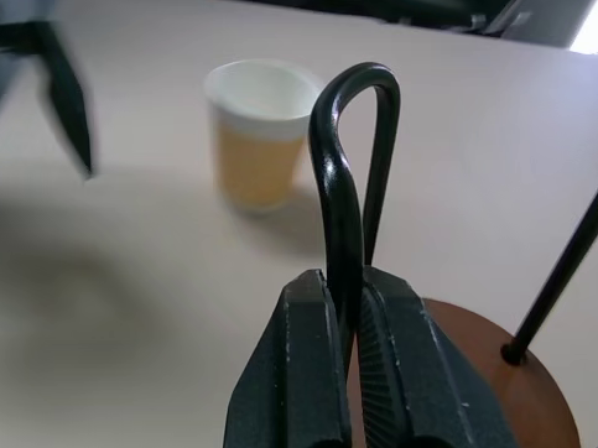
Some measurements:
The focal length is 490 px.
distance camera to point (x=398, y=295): 8.2 centimeters
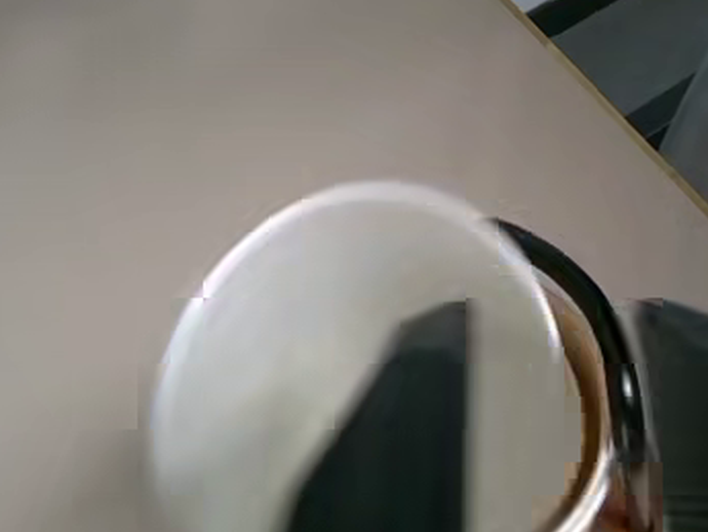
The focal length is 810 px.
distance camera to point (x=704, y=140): 47.4 centimeters
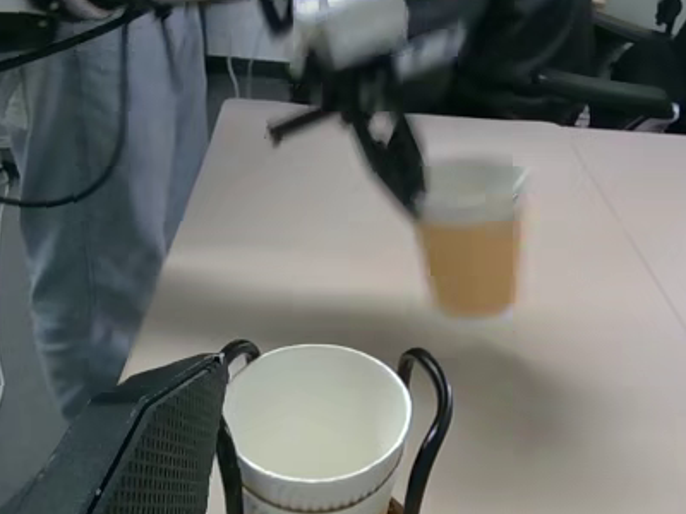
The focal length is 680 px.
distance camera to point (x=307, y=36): 31.6 centimeters
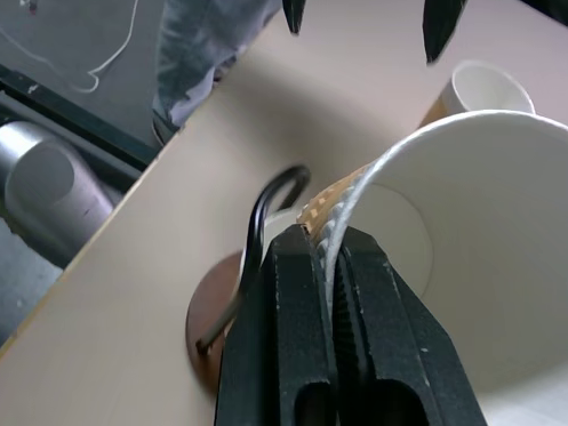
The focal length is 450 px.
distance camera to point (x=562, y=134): 8.8 centimeters
